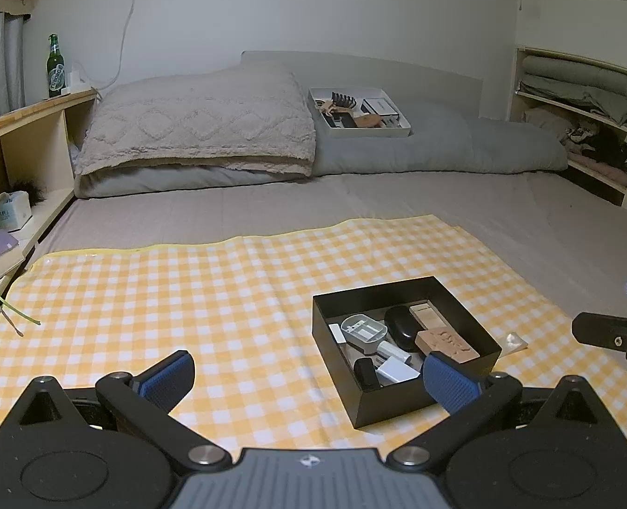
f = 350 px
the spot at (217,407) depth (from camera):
371 millimeters.
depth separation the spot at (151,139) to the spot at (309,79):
401 millimeters.
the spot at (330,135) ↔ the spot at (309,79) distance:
348 millimeters.
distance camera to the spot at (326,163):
1094 millimeters.
